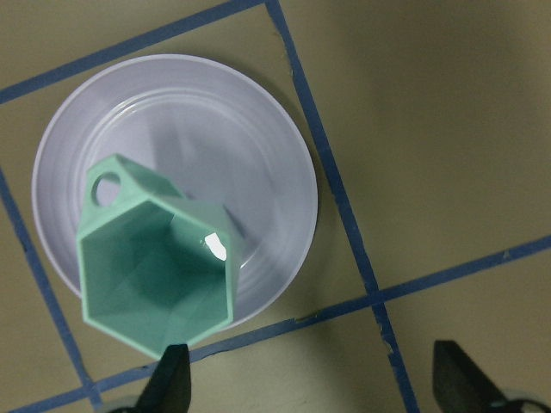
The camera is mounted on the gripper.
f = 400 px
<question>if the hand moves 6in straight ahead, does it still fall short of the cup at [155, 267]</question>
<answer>No</answer>
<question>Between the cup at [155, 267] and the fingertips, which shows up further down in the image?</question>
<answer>The fingertips</answer>
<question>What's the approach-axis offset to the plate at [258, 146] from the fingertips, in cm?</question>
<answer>~13.9cm</answer>
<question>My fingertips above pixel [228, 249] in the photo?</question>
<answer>No</answer>
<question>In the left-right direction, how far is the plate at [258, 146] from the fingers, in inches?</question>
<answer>1.1in to the left</answer>
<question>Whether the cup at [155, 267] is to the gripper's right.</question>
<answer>No</answer>
